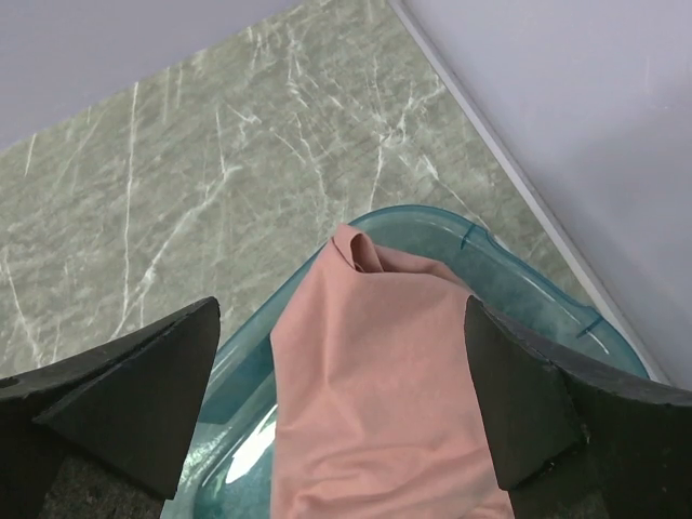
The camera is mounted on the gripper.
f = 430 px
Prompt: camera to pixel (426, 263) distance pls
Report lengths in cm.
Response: around 30.8 cm

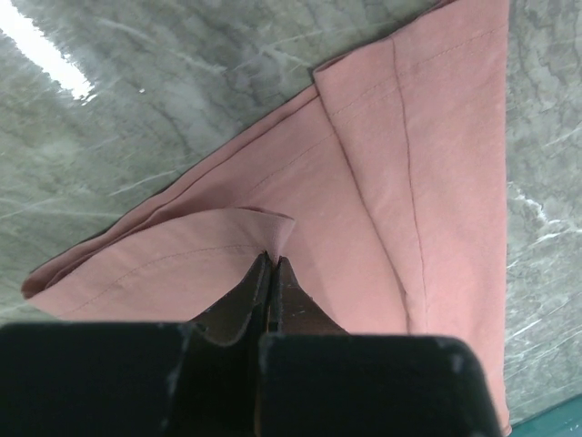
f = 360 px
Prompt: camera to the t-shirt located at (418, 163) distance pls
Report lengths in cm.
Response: around 19.5 cm

